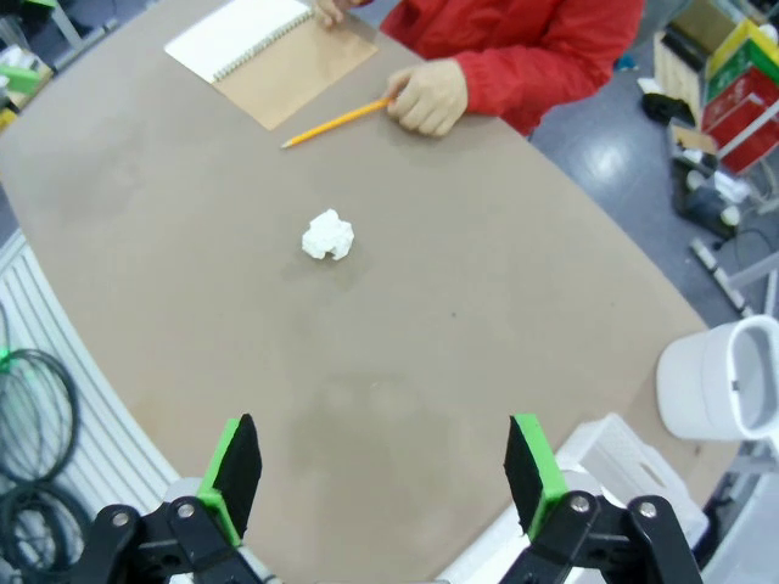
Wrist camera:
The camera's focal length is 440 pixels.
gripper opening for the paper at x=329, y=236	52 millimeters
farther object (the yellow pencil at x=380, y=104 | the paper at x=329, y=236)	the yellow pencil
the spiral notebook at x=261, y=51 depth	564 millimeters
